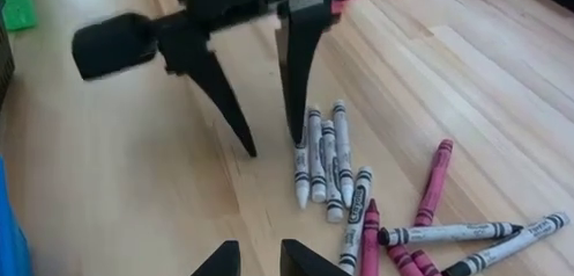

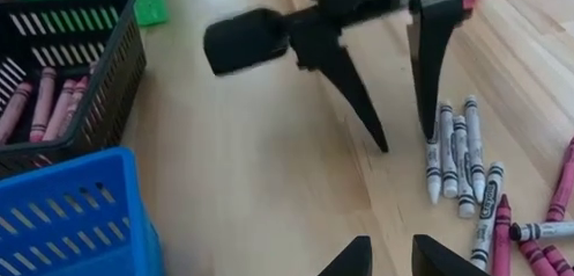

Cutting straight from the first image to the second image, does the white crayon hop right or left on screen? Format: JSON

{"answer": "right"}

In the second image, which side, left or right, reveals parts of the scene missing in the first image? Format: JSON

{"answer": "left"}

